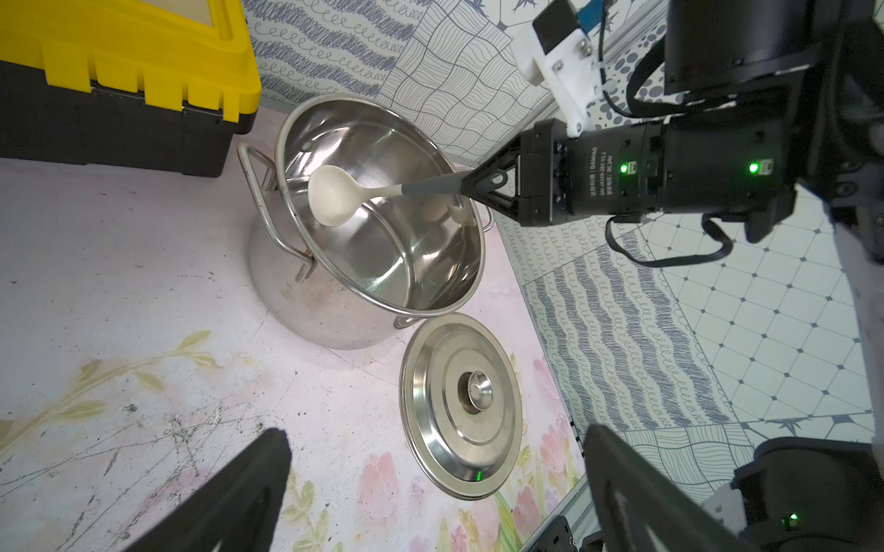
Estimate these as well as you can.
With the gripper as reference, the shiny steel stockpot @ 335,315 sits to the left.
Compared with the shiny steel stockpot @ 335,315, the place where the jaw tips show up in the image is lower.
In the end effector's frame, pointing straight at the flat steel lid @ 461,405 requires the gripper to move down.
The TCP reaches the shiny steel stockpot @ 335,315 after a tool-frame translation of 10.1 cm left, 9.4 cm down and 19.9 cm forward.
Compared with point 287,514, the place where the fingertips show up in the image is higher.
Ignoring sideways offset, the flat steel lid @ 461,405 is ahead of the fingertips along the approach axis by 27.8 cm.
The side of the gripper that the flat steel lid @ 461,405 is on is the right.
